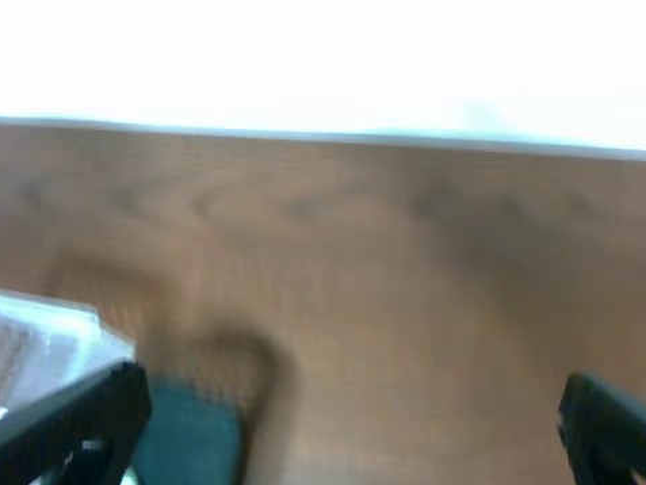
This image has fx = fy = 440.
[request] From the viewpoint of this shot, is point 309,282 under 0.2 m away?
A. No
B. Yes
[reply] A.
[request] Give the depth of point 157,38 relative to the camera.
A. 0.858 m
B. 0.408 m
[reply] B.
